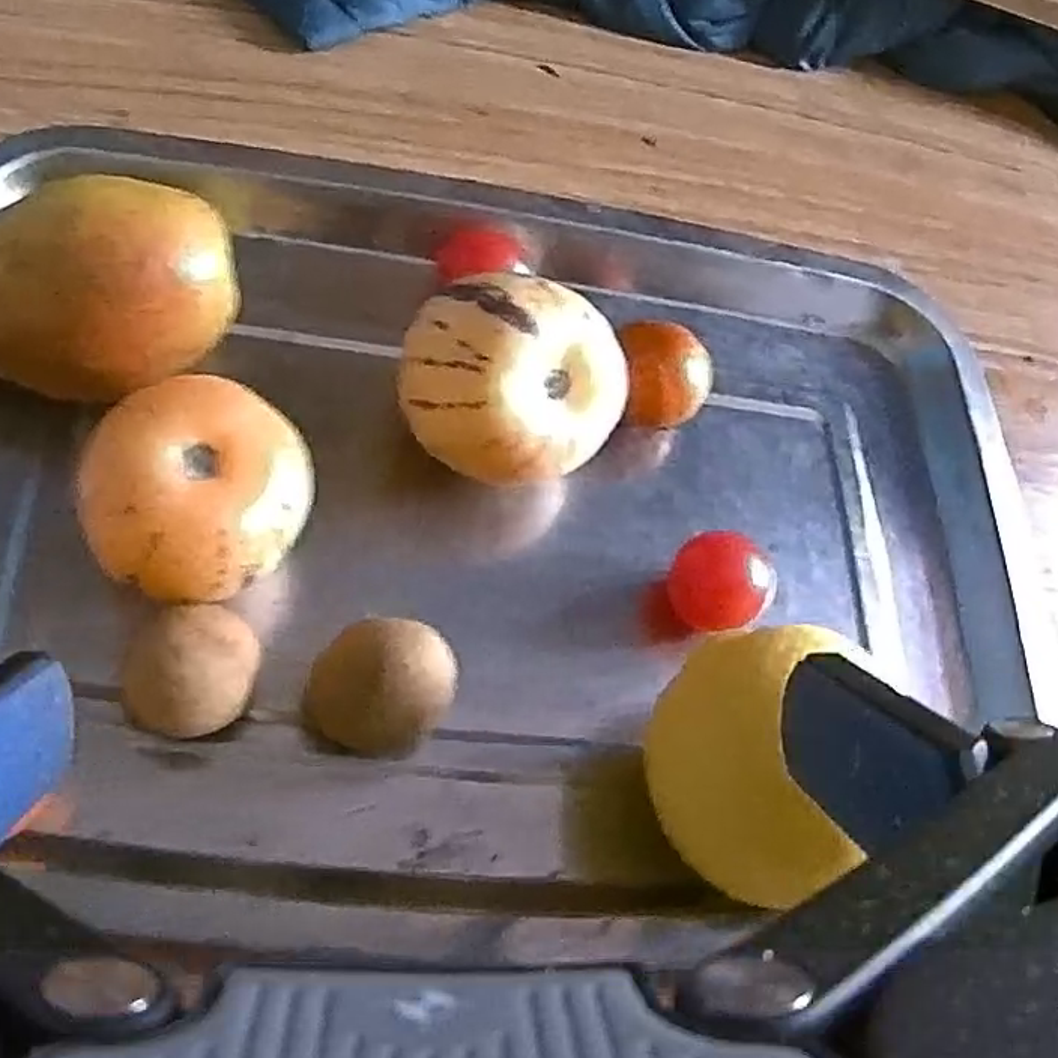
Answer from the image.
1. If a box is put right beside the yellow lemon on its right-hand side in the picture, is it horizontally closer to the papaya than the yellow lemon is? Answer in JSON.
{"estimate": "no"}
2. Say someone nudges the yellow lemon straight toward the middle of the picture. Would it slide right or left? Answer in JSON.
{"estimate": "left"}
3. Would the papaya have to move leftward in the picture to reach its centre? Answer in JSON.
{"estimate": "no"}
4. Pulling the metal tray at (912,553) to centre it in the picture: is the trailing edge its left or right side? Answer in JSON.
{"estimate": "right"}
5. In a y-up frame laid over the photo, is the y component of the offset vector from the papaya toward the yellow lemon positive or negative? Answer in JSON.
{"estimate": "negative"}
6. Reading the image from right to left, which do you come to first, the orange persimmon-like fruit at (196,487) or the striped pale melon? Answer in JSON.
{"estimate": "the striped pale melon"}
